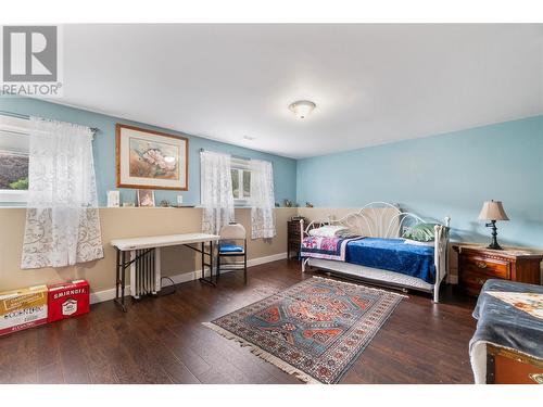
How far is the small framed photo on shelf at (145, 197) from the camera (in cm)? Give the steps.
Edge pixels: (136, 197), (154, 197)
Physical span: about 24.1 cm
Apparent span = 154 - 136 = 18 px
Focal length: about 220 px
Distance from the camera = focal length * physical span / apparent span = 220 * 24.1 / 18 = 294.6 cm
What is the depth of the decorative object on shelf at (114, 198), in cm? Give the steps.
Edge pixels: (113, 190), (113, 207)
Physical span: about 21.2 cm
Apparent span = 207 - 190 = 17 px
Distance from the camera = focal length * physical span / apparent span = 220 * 21.2 / 17 = 274.4 cm
